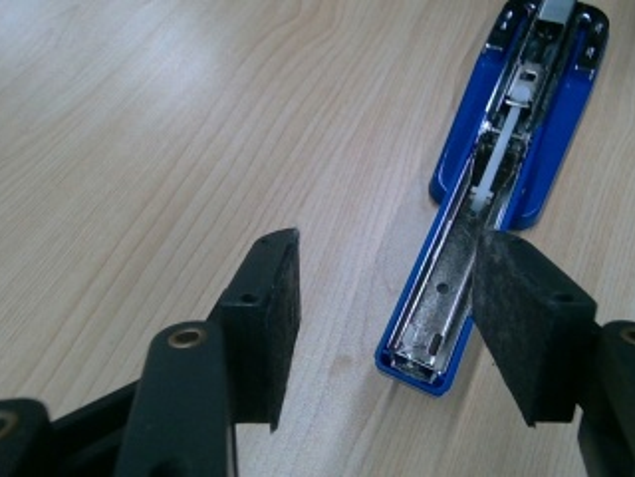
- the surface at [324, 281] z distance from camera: 19.0 cm.
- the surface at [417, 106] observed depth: 22.2 cm.
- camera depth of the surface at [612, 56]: 21.4 cm.
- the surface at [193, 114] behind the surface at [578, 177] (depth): 5.7 cm.
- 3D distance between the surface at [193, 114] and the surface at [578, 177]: 20.1 cm.
